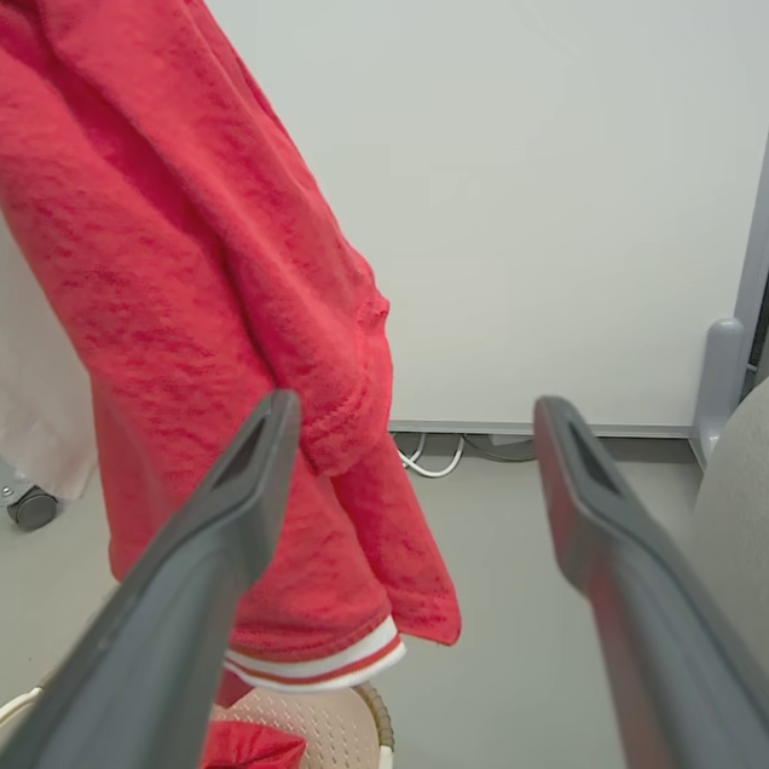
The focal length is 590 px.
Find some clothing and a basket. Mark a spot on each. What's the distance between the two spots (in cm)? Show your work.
Clothing: pixel (63, 51), depth ≈ 12.2 cm
Basket: pixel (336, 720), depth ≈ 46.3 cm
Difference in the image plane ≈ 33.8 cm
Depth difference = 46.3 − 12.2 = 34.1 cm
Straight-line distance = √(difference in the image plane² + depth difference²) = √(33.8² + 34.1²) = 48.0 cm
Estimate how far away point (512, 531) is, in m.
0.776
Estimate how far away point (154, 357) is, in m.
0.137
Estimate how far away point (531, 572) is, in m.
0.714
